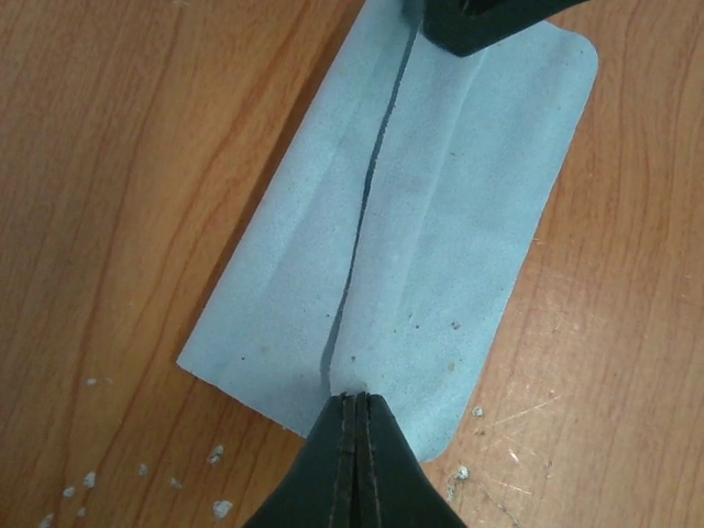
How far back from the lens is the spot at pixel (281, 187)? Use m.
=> The depth is 0.116 m.
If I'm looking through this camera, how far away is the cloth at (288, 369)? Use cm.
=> Somewhere near 11.3 cm.
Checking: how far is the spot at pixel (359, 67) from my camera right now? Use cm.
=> About 12.1 cm.
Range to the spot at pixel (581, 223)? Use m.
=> About 0.125 m from the camera.
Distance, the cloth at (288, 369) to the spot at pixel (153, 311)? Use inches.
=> I get 1.5 in.
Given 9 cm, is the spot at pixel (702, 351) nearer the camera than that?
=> no
